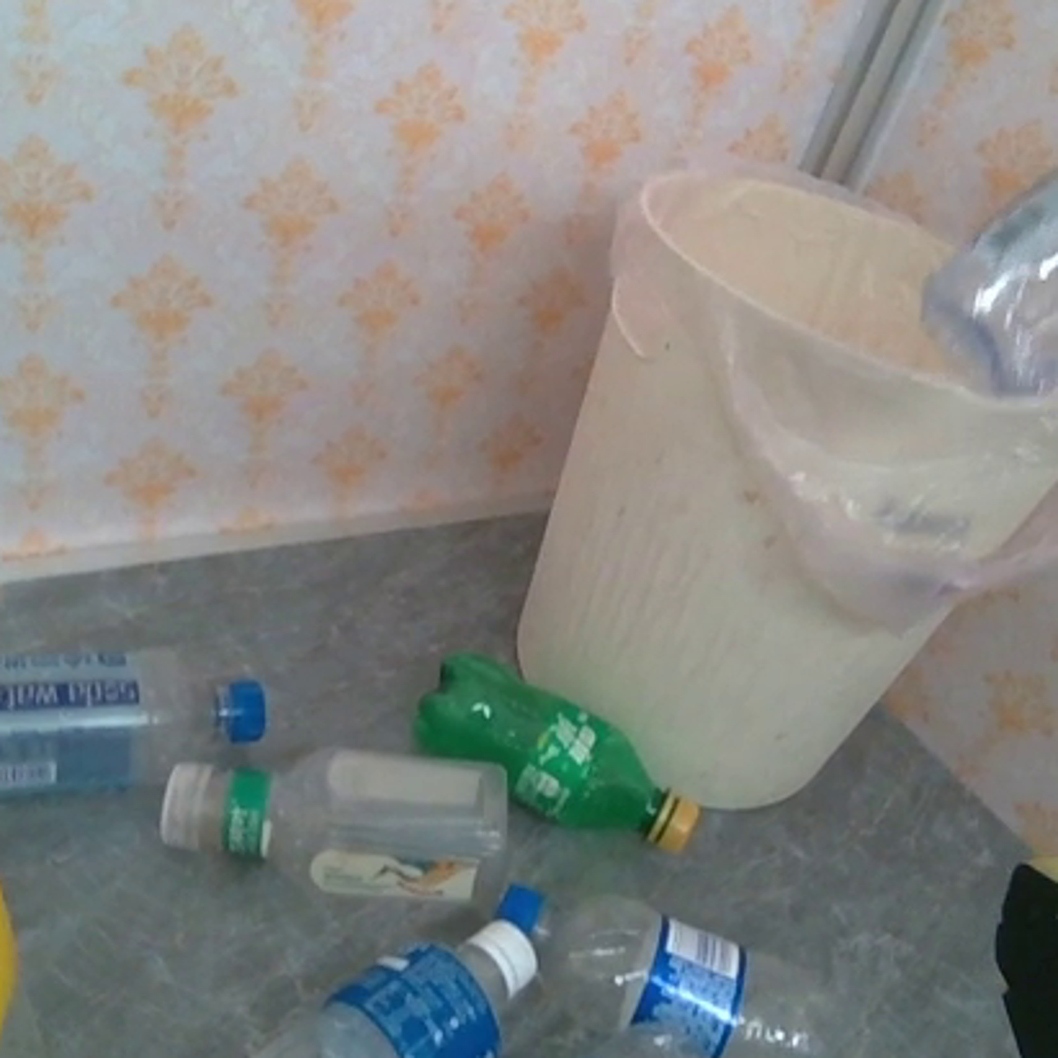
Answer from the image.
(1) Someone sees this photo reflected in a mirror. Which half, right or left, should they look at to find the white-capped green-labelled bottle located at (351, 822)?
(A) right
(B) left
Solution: A
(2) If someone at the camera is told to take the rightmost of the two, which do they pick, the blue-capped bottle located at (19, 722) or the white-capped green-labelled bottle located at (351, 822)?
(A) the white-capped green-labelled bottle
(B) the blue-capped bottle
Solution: A
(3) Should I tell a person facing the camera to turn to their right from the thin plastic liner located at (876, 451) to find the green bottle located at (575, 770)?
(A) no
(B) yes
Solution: B
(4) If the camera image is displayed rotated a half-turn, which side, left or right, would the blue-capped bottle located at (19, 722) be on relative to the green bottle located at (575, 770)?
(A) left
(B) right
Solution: B
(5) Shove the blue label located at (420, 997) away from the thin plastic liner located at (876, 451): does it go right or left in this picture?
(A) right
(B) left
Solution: B
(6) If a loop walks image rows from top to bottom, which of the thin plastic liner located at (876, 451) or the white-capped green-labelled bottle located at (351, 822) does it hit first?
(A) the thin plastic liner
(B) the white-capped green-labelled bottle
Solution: A
